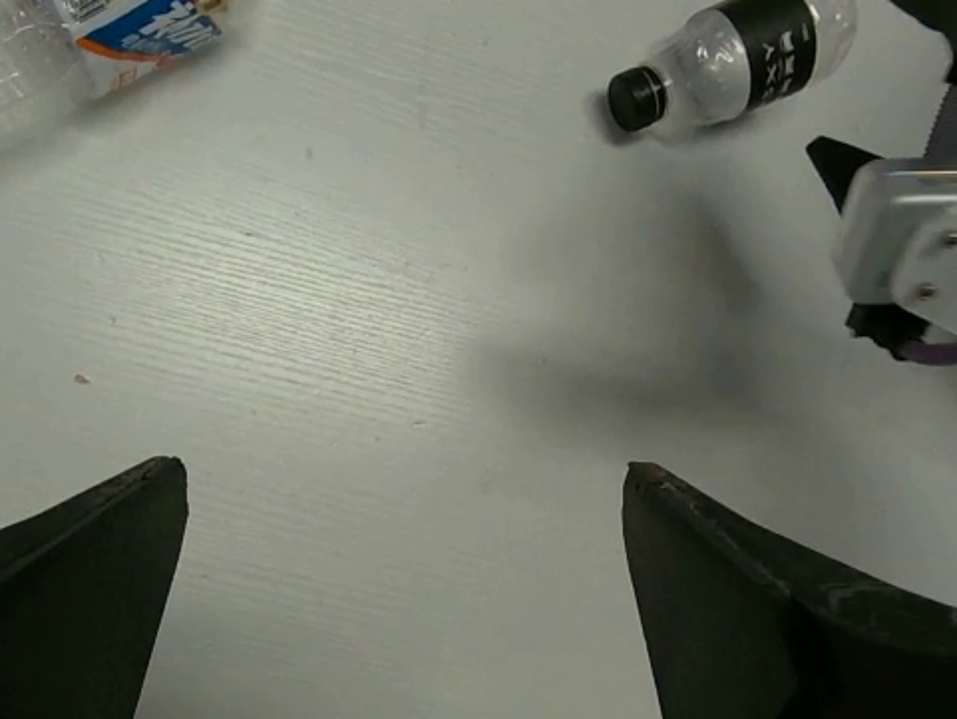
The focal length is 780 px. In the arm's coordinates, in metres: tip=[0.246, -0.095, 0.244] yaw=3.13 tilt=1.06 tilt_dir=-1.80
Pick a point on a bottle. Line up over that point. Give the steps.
Bottle: at (782, 34)
Spot straight below the gripper: (247, 486)
Gap right in the image ≈ 0.255 m
Gap up in the image ≈ 0.233 m
Image right, in the arm's axes = (cos(yaw), sin(yaw)) = (cos(3.13), sin(3.13)) = (-1.000, 0.012)
Image up, in the arm's axes = (-sin(yaw), cos(yaw)) = (-0.012, -1.000)
Move = gap right · image right + gap up · image up = 0.255 · (-1.000, 0.012) + 0.233 · (-0.012, -1.000) = (-0.258, -0.230) m
Goal = tip + move = (0.246, -0.095) + (-0.258, -0.230) = (-0.012, -0.325) m
Length of the move = √((-0.258)² + (-0.230)²) = 0.346 m
Lined up already (within 0.02 m)? 0.346 ≥ 0.02, so no
